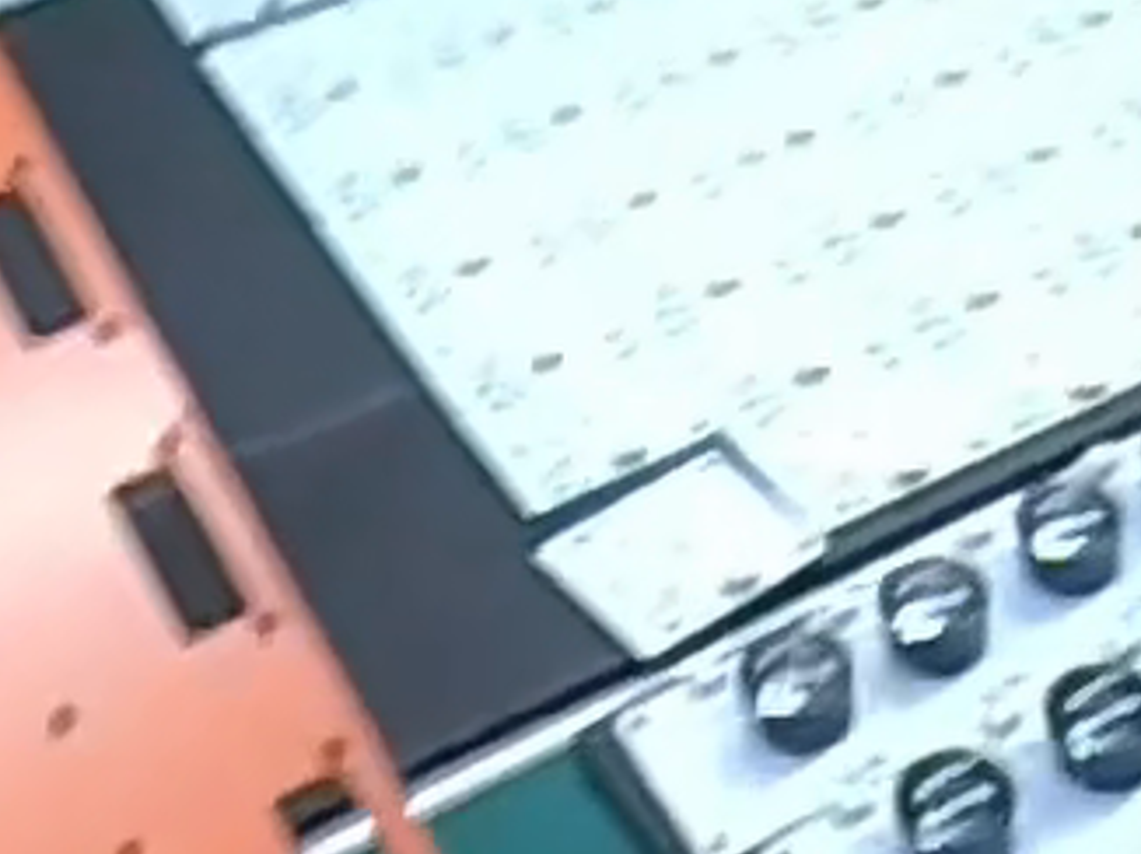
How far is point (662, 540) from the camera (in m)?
0.519
